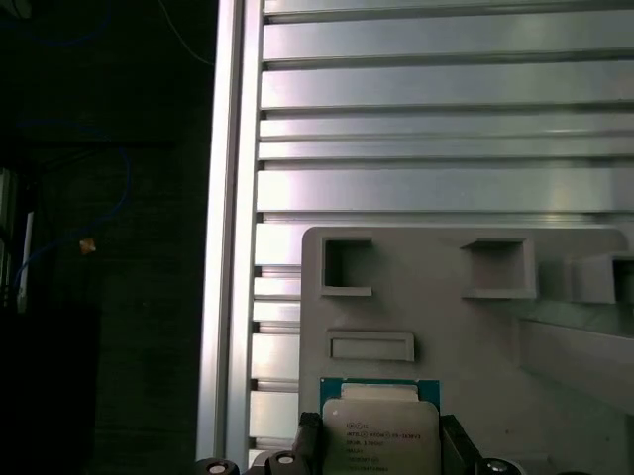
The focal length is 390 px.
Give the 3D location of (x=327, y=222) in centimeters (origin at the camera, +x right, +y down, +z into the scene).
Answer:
(0.7, -1.5, 28.7)

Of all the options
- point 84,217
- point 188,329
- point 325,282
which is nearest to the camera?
point 325,282

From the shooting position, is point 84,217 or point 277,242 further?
point 84,217

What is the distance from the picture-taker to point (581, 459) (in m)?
0.244

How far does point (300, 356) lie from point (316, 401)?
3.1 centimetres

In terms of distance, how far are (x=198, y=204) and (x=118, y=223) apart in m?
0.263

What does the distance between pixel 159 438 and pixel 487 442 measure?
3.635 feet

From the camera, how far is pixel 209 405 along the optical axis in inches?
10.86

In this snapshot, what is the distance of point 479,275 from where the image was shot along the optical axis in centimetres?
26.2

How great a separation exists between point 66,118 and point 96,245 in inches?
17.26

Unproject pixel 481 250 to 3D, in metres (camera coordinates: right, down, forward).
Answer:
(0.111, 0.006, 0.263)

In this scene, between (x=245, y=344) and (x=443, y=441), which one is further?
(x=245, y=344)

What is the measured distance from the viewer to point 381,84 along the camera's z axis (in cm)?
29.2

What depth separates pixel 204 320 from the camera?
283 mm

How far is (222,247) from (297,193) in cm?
6.8

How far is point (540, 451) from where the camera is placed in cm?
24.7

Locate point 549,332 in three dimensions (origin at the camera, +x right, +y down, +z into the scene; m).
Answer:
(0.127, 0.050, 0.213)

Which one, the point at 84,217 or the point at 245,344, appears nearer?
the point at 245,344

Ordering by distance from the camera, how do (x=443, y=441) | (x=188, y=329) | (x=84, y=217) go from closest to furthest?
(x=443, y=441), (x=188, y=329), (x=84, y=217)

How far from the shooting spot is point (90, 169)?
1.232 metres

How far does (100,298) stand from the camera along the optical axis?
1182mm

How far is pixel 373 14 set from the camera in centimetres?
29.9

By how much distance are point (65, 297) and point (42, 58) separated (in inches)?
31.61
